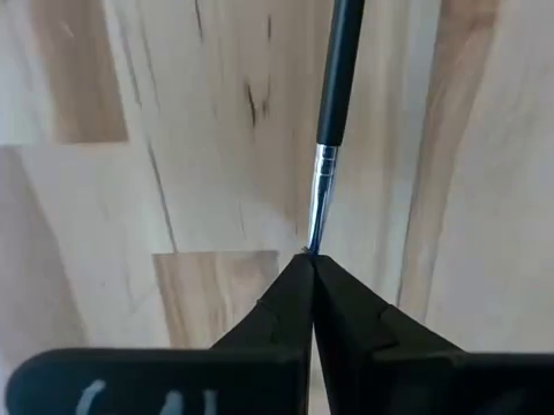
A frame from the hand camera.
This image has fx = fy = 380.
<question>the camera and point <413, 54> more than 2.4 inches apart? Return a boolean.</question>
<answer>True</answer>
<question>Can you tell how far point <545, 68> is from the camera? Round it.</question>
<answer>Approx. 11 centimetres</answer>
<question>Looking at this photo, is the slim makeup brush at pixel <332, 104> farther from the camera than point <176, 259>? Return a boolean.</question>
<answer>False</answer>
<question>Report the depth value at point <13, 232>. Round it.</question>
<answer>Approx. 13 centimetres</answer>
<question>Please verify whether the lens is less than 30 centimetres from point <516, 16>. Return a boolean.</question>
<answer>True</answer>
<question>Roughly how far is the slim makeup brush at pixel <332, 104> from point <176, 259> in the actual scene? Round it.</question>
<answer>Approx. 8 centimetres</answer>
